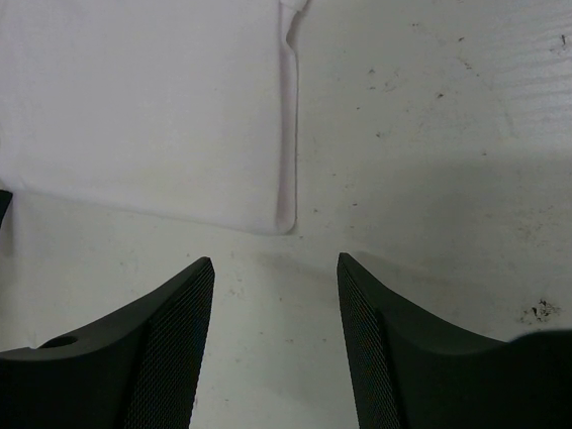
[request] what depth is point <147, 224> at
A) 13 cm
B) 25 cm
[reply] B
[request] How much distance separates the camera from point <179, 46>?
A) 63 cm
B) 21 cm
C) 36 cm
[reply] B
[request] what is distance of point <527, 252> to the camera
A) 27 cm
B) 12 cm
C) 18 cm
D) 41 cm
[reply] B
[request] Guess how far point <189, 411> is from the lens.
A) 6 cm
B) 23 cm
C) 12 cm
[reply] C
[request] Compute the depth of point <218, 77> in camera coordinates.
A) 19 cm
B) 30 cm
[reply] A
[request] Tell me the distance from the viewpoint to point <358, 150>.
A) 29 cm
B) 15 cm
[reply] B
[request] How far is point <72, 345> from where the picture was taken?
A) 3 cm
B) 7 cm
C) 5 cm
[reply] B
